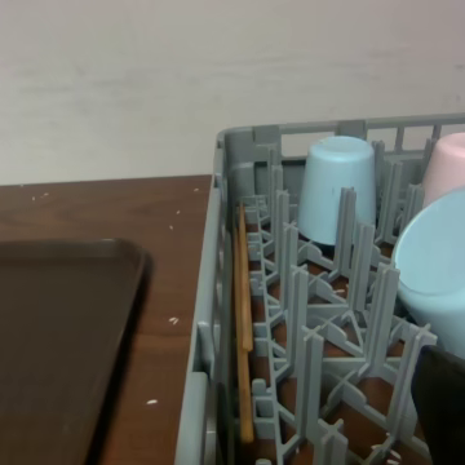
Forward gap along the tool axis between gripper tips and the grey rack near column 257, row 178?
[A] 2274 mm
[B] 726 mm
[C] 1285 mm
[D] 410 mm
D
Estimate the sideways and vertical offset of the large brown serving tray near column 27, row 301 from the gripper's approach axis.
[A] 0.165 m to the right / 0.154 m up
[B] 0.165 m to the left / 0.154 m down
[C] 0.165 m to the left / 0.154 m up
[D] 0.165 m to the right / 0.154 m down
B
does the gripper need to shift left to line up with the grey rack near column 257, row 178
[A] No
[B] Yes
A
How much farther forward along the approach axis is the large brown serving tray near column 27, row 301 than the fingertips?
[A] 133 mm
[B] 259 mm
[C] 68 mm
B
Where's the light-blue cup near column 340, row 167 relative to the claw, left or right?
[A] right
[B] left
A
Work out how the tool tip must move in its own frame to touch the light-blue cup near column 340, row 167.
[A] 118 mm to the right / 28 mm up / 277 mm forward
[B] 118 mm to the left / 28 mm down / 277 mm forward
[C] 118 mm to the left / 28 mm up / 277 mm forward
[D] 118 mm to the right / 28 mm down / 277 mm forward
D
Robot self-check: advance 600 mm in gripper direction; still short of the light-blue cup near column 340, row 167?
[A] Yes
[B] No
B
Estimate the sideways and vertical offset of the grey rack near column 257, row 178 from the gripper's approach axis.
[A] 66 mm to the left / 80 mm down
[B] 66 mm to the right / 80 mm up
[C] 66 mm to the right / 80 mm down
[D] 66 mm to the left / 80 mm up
C
